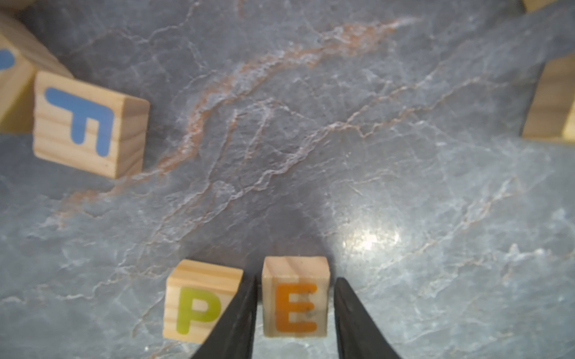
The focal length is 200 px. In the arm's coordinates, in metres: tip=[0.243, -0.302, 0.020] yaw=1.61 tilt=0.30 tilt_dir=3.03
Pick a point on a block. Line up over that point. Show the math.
Block: pixel (294, 277)
Spot straight below the gripper: (289, 291)
Offset right in the picture ≈ 0.002 m
Offset up in the picture ≈ 0.011 m
Picture right, in the arm's axes = (cos(yaw), sin(yaw)) = (cos(1.61), sin(1.61)) = (-0.039, 0.999)
Picture up, in the arm's axes = (-sin(yaw), cos(yaw)) = (-0.999, -0.039)
Move = offset right × picture right + offset up × picture up = 0.002 × (-0.039, 0.999) + 0.011 × (-0.999, -0.039) = (-0.011, 0.002) m
Goal = tip + move = (0.243, -0.302) + (-0.011, 0.002) = (0.232, -0.300) m
Distance to move = √((-0.011)² + 0.002²) = 0.011 m
Already lined up (within 0.02 m)? 0.011 < 0.02, so yes
